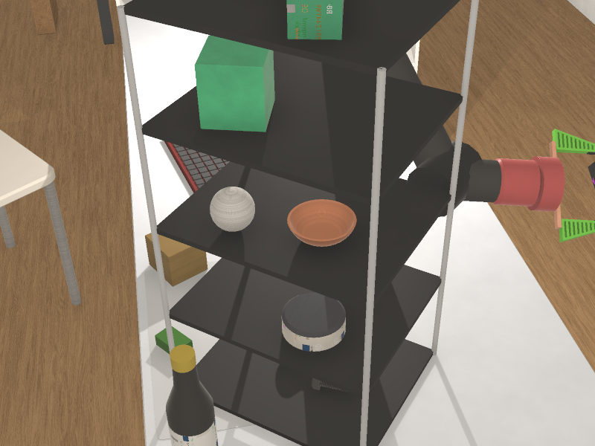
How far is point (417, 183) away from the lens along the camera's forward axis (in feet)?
3.763

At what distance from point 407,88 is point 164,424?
584 mm

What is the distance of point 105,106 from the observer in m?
3.413

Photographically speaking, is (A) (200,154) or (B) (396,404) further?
(A) (200,154)

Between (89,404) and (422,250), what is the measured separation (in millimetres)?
1092

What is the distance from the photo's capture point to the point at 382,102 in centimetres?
79.1

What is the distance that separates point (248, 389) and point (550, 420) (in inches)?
17.27

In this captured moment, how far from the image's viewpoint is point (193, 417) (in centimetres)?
103.6

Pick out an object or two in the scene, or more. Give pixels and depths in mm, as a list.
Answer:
- can (313, 322): 1099 mm
- bowl (321, 222): 1075 mm

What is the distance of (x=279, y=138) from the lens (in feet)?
3.160

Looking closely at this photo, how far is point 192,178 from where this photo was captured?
5.524 ft

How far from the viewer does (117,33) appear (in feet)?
12.997

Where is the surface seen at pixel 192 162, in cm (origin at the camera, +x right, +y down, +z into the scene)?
(-21.5, -12.4, 172.6)

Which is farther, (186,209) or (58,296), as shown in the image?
(58,296)

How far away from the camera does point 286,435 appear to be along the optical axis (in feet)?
3.882

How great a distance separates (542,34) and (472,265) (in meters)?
2.708

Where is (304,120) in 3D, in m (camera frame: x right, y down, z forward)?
(0.008, -0.121, 0.995)

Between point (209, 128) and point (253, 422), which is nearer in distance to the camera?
point (209, 128)
